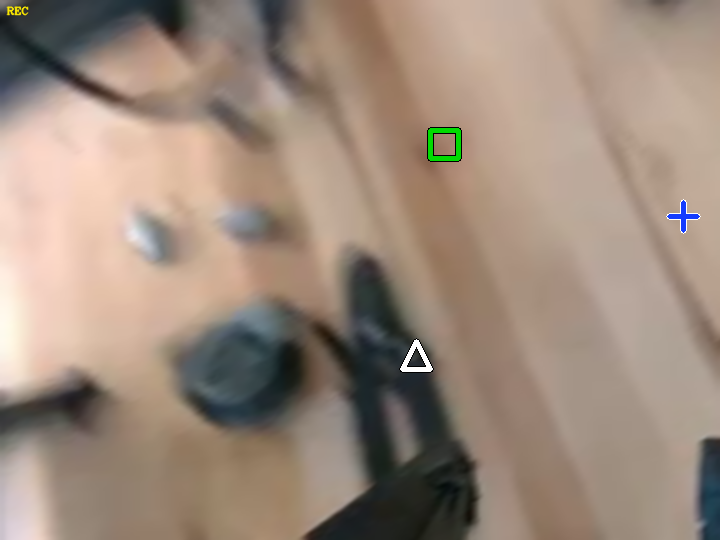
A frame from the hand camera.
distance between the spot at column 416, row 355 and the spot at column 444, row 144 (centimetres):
12.7
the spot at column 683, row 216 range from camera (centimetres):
38.2
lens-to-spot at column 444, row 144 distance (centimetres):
46.2
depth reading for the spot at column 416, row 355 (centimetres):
41.0
